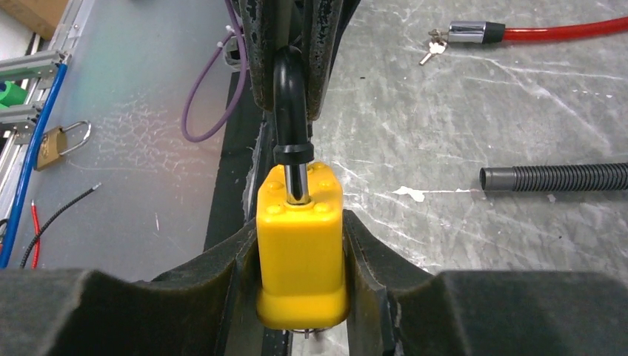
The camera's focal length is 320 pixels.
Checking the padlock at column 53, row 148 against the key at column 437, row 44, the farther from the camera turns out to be the padlock.
